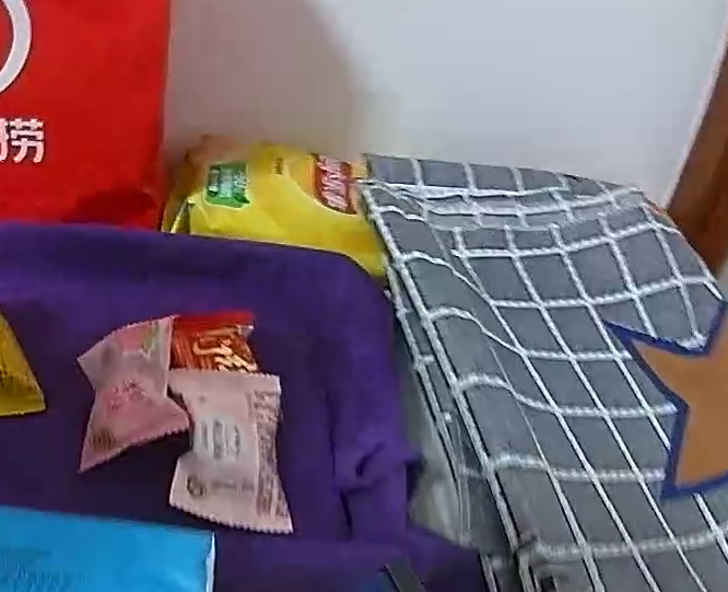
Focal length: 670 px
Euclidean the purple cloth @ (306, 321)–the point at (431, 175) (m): 0.153
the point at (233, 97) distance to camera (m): 0.462
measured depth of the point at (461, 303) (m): 0.342
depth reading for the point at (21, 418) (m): 0.276
